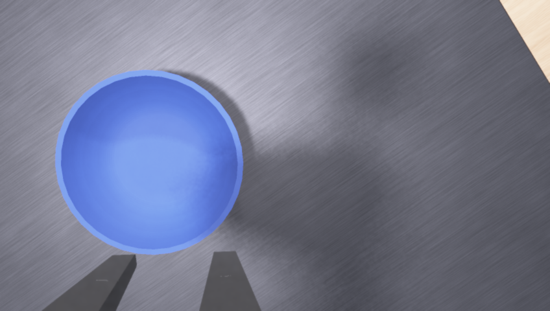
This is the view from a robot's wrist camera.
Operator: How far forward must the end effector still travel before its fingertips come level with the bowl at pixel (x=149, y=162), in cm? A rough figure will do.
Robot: 12 cm
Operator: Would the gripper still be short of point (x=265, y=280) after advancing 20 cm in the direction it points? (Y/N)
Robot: N
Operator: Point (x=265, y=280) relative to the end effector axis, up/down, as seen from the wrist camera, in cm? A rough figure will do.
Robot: down: 8 cm
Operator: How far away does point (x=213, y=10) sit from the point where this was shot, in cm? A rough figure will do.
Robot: 25 cm
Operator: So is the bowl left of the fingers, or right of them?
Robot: left
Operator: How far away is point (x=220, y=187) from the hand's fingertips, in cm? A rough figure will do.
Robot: 11 cm
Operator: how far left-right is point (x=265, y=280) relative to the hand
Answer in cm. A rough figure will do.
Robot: right: 3 cm
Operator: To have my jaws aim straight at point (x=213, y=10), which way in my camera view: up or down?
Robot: up
